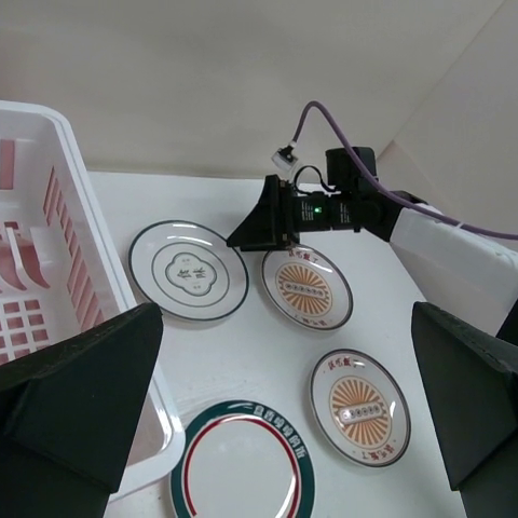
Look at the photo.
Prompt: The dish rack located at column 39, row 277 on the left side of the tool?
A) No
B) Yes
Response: B

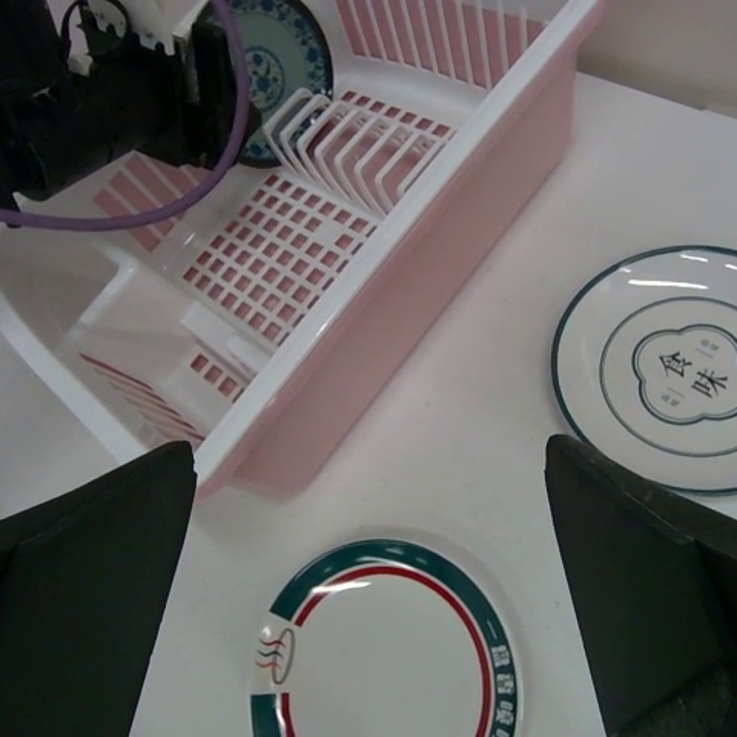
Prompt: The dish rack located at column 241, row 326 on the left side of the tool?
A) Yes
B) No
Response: A

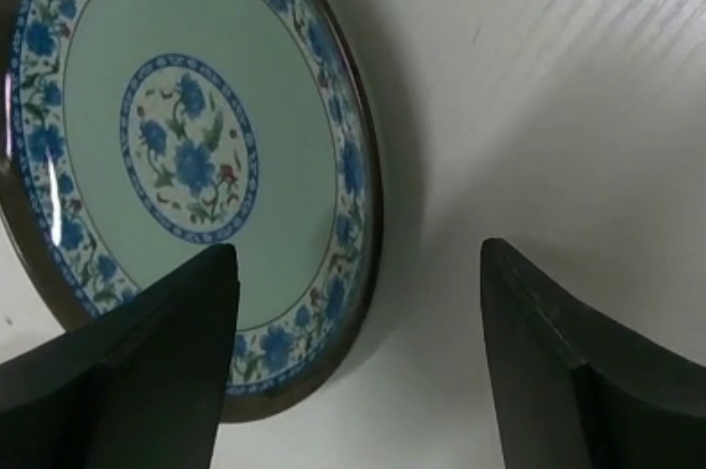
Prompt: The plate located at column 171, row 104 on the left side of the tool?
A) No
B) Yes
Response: B

